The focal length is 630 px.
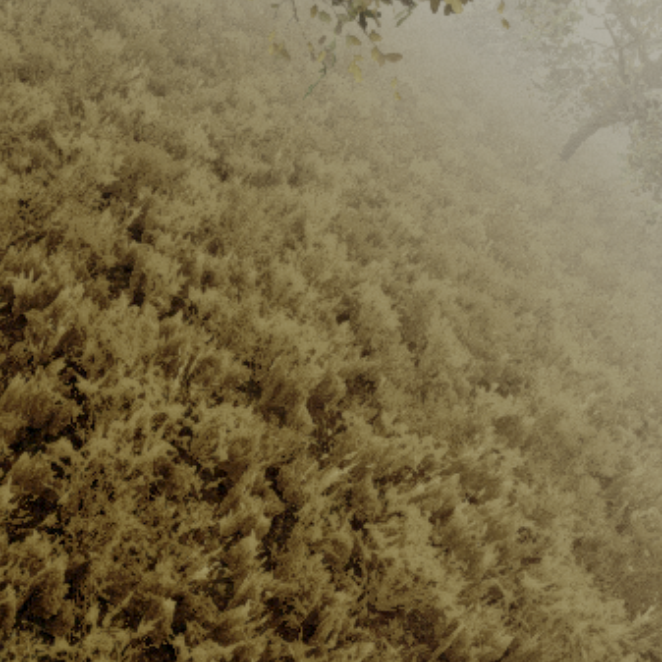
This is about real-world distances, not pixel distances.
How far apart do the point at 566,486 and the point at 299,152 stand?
14.8ft

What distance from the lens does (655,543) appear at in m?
5.73

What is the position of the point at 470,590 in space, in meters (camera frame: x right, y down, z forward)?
(0.81, 1.57, 4.32)

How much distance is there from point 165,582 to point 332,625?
43.6 inches

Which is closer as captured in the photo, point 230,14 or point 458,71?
point 230,14

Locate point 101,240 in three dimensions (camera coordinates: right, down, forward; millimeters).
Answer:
(-1661, -652, 4273)

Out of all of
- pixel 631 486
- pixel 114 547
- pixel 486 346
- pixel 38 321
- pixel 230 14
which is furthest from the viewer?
pixel 230 14

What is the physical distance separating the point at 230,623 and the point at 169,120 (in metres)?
5.29

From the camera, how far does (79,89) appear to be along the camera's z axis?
19.2 ft

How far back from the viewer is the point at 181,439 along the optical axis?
375 cm

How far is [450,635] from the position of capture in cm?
400

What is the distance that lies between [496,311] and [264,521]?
3.81 m

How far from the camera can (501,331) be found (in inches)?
286

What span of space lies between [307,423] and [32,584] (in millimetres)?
2162

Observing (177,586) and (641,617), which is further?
(641,617)

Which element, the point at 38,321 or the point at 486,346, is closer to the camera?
the point at 38,321

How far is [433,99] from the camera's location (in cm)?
1290

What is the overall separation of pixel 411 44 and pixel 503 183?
8471mm

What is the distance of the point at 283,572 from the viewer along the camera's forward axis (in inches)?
143

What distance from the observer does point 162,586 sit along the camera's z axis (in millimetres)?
3024

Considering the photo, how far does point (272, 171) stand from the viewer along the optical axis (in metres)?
7.36

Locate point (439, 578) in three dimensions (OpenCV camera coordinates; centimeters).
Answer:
(55, 134, 380)

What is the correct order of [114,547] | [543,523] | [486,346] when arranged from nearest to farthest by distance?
1. [114,547]
2. [543,523]
3. [486,346]
